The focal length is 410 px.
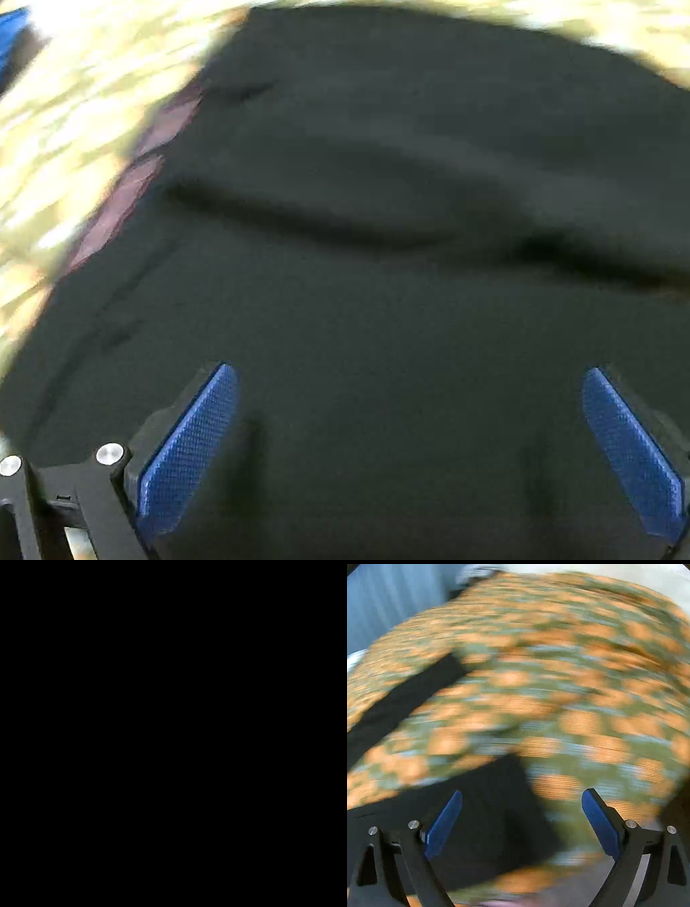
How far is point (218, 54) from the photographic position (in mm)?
239

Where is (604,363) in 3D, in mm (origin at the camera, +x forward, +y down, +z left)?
(143, 36, -104)

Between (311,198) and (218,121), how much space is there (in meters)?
0.08

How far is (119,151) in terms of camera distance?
0.741 feet

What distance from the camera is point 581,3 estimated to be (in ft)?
0.82

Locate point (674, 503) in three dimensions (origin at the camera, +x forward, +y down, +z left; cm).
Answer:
(4.9, 4.3, -5.7)

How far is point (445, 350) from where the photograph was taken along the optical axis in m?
0.15

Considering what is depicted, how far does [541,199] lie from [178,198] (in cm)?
17.2

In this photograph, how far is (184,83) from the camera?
244 mm

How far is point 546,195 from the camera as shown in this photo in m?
0.16

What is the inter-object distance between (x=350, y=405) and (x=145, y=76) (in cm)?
26.9

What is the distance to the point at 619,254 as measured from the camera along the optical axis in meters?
0.15

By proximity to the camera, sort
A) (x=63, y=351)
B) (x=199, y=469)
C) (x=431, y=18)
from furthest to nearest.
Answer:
(x=431, y=18) → (x=63, y=351) → (x=199, y=469)

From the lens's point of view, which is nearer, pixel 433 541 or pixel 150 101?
pixel 433 541

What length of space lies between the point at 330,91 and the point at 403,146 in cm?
5.8

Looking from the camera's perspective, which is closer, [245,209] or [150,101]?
[245,209]

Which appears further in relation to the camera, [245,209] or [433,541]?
[245,209]

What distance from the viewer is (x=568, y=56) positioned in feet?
0.72

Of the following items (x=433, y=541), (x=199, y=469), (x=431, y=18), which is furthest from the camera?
(x=431, y=18)

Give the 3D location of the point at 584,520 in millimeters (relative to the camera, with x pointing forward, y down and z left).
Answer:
(123, 98, -89)

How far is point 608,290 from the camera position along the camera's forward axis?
0.15 meters

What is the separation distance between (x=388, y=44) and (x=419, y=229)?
0.14 m

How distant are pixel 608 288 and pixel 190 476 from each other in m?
0.17
